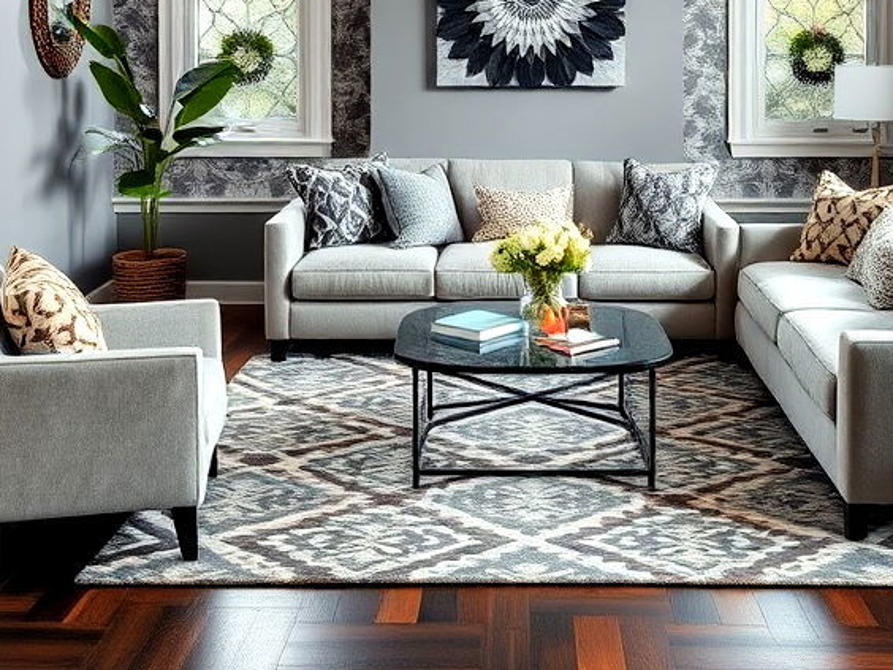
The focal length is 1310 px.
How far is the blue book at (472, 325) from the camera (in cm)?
417.6
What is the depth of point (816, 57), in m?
6.762
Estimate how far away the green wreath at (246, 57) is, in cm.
684.4
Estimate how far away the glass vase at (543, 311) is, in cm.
425.4
